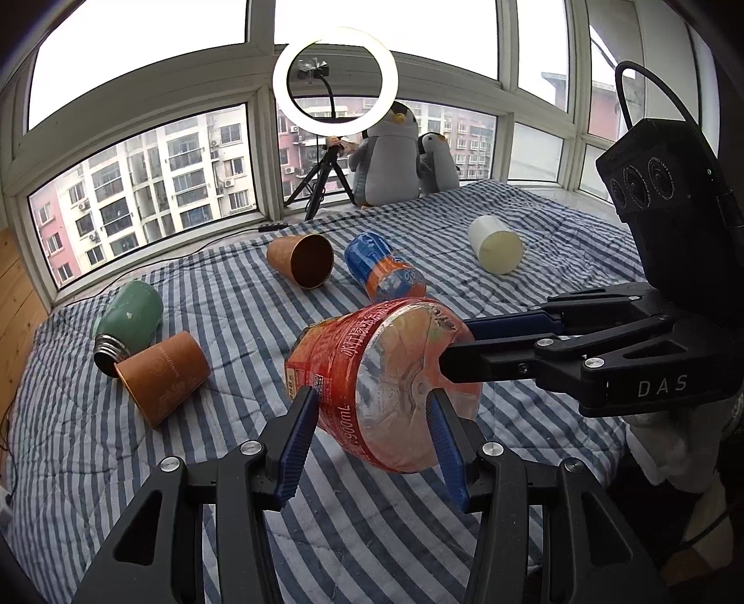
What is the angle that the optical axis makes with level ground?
36°
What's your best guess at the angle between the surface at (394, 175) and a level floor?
79°
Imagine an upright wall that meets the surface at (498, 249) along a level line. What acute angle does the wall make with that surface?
5°
